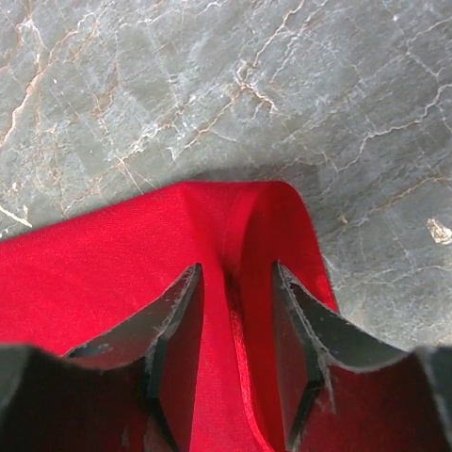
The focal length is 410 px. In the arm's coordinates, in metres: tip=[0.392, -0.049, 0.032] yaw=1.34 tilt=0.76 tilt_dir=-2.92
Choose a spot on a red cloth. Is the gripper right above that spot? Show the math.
Red cloth: at (41, 291)
Going straight down, the gripper lands at: (242, 268)
Offset right in the picture ≈ -0.126 m
Offset up in the picture ≈ -0.035 m
Picture right, in the arm's axes = (cos(yaw), sin(yaw)) = (cos(1.34), sin(1.34)) = (0.229, 0.973)
Picture up, in the arm's axes = (-sin(yaw), cos(yaw)) = (-0.973, 0.229)
Move = offset right * picture right + offset up * picture up = -0.126 * (0.229, 0.973) + (-0.035) * (-0.973, 0.229) = (0.005, -0.131) m
Goal = tip + move = (0.392, -0.049) + (0.005, -0.131) = (0.397, -0.180) m
Distance to move = sqrt(0.005^2 + (-0.131)^2) = 0.131 m
Lined up (within 0.02 m)? 0.131 >= 0.02, so no
